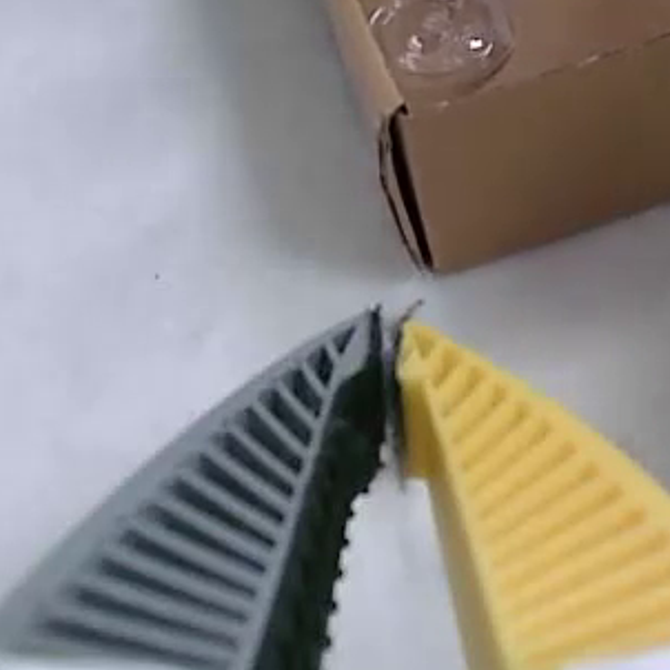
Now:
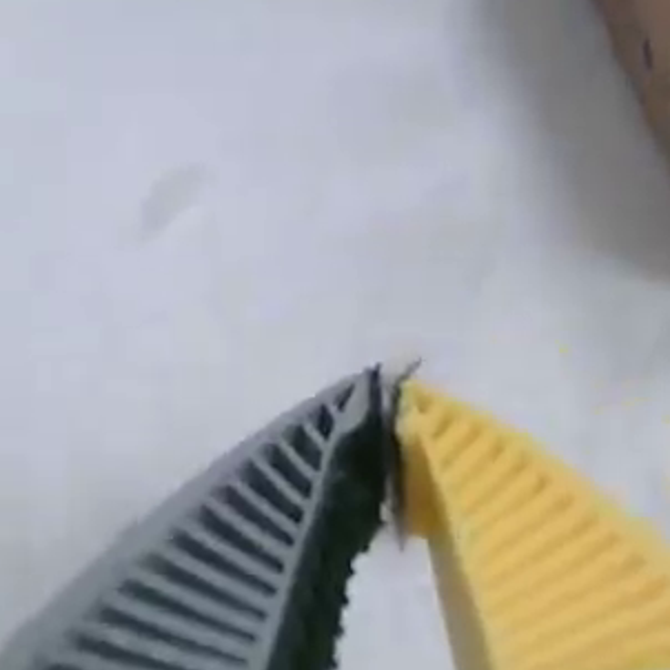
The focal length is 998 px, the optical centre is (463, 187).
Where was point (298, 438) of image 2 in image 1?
on the gripper
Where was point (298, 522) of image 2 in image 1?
on the gripper
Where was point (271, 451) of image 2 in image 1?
on the gripper
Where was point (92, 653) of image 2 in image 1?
on the gripper
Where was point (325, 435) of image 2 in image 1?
on the gripper
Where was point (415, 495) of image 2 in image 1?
on the gripper
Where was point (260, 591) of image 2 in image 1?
on the gripper
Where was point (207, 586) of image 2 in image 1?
on the gripper
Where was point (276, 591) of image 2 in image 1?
on the gripper
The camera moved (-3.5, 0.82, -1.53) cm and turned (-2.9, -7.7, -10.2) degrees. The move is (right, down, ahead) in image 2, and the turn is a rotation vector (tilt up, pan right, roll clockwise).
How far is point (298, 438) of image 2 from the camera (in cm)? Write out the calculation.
In image 1: it moves with the camera, so can't triangulate
Depth by eye ≈ 11.4 cm
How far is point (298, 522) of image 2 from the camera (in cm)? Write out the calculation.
In image 1: it moves with the camera, so can't triangulate
Depth by eye ≈ 10.1 cm
